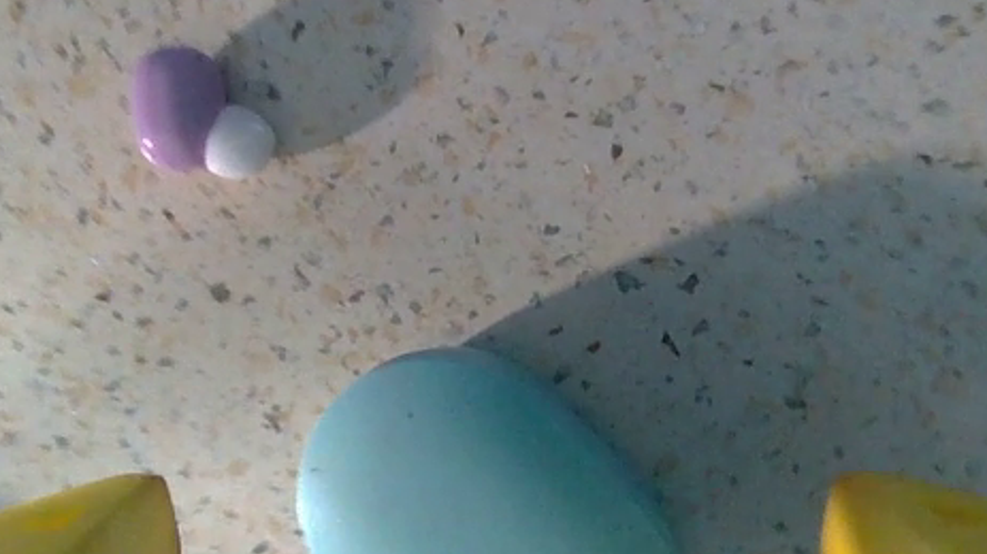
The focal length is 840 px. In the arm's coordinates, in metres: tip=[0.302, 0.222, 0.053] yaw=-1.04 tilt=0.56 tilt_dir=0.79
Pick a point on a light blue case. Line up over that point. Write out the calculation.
Light blue case: at (493, 527)
Going straight down, the gripper lands at: (519, 473)
Offset right in the picture ≈ -0.004 m
Offset up in the picture ≈ -0.007 m
Picture right, in the arm's axes = (cos(yaw), sin(yaw)) = (cos(-1.04), sin(-1.04)) = (0.506, -0.862)
Picture up, in the arm's axes = (-sin(yaw), cos(yaw)) = (0.862, 0.506)
Move = offset right × picture right + offset up × picture up = -0.004 × (0.506, -0.862) + (-0.007) × (0.862, 0.506) = (-0.008, 0.000) m
New position = tip + move = (0.302, 0.222) + (-0.008, 0.000) = (0.294, 0.222) m
Distance to move = √((-0.008)² + 0.000²) = 0.008 m
Lined up before the move (within 0.02 m)? 0.008 < 0.02, so yes
